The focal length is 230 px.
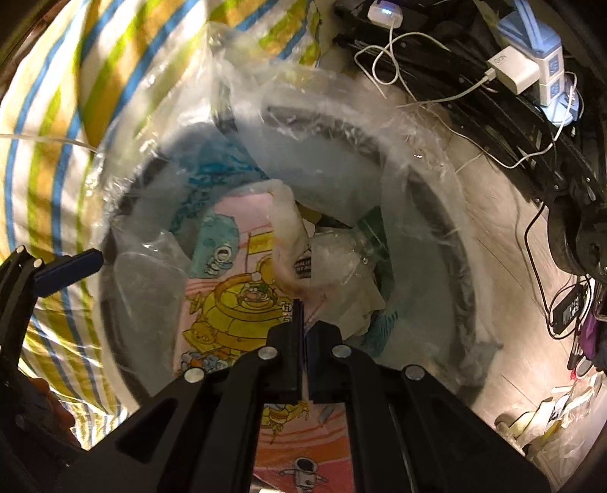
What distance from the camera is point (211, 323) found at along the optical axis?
0.371 ft

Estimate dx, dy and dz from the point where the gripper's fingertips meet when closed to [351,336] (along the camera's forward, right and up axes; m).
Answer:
(0.105, 0.053, -0.056)

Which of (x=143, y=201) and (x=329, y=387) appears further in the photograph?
(x=143, y=201)

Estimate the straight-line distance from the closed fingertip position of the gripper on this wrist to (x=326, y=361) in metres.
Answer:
0.056

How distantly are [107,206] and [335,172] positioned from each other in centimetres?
15.3

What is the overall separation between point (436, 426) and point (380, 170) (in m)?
0.094

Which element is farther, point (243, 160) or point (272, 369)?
point (243, 160)

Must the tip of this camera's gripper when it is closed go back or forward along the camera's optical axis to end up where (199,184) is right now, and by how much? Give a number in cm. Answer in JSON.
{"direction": "forward", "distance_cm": 2.6}

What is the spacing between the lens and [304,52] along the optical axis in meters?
0.187

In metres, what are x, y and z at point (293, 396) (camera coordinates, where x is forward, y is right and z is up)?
(0.061, -0.002, -0.045)

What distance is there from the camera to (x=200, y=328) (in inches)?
4.49

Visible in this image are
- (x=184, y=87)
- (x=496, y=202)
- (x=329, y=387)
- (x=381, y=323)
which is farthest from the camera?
(x=496, y=202)

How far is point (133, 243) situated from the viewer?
0.139 meters

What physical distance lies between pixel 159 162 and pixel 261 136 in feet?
0.223

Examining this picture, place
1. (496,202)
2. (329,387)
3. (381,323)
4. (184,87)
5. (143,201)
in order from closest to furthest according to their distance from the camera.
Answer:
(329,387), (184,87), (143,201), (381,323), (496,202)

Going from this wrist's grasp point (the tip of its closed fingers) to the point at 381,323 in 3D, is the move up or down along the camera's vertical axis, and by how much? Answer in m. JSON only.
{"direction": "down", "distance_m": 0.028}

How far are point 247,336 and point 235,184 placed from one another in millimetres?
117

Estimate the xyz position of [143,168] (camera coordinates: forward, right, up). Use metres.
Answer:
(0.114, -0.098, 0.051)

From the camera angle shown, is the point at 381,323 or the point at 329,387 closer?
the point at 329,387

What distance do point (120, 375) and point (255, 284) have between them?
15.1cm

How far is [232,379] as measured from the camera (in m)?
0.061

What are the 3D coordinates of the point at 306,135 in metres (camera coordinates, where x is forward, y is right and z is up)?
(0.097, 0.003, 0.052)

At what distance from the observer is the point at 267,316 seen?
0.367 feet

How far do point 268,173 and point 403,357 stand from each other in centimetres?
15.1

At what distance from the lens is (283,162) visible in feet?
0.415

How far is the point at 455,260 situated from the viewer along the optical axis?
0.264 ft

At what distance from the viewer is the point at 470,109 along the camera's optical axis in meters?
0.244
